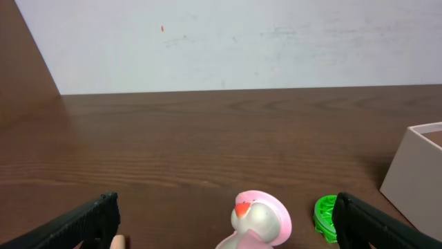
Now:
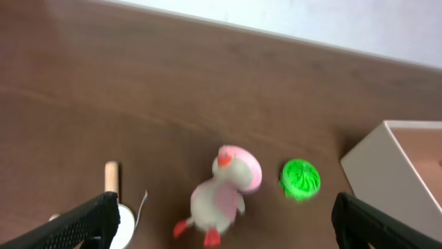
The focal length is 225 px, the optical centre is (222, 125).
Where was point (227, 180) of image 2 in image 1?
[250, 231]
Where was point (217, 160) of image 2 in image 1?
[234, 211]
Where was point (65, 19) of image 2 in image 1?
[80, 114]
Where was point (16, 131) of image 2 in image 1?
[19, 221]
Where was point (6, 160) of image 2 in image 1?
out of view
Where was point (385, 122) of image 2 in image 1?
[410, 128]
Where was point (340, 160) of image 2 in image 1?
[379, 190]
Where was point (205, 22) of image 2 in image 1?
[204, 92]
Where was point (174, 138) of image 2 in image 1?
[185, 199]
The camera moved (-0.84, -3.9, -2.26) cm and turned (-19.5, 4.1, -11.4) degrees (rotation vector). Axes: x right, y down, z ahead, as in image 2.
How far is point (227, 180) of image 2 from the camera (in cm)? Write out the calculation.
In image 1: (250, 231)
Lens distortion: small
Corrected for the turn = (250, 231) rotated by (19.5, -4.1, 11.4) degrees = (220, 149)
Parallax in y = 149 - 180 = -31 px
Pixels from centre = 149 - 125 = 24 px
Depth = (focal length * move down - pixels from centre * move ahead) / parallax = (225 * (-3.9) - 24 * (-2.26)) / (-31) = (-877.5 - (-54.24)) / (-31) = -823.26 / (-31) = 26.6 cm
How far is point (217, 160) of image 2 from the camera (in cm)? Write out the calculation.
In image 1: (234, 211)
Lens distortion: small
Corrected for the turn = (234, 211) rotated by (19.5, -4.1, 11.4) degrees = (209, 130)
Parallax in y = 130 - 160 = -30 px
Pixels from centre = 130 - 125 = 5 px
Depth = (focal length * move down - pixels from centre * move ahead) / parallax = (225 * (-3.9) - 5 * (-2.26)) / (-30) = (-877.5 - (-11.3)) / (-30) = -866.2 / (-30) = 28.9 cm
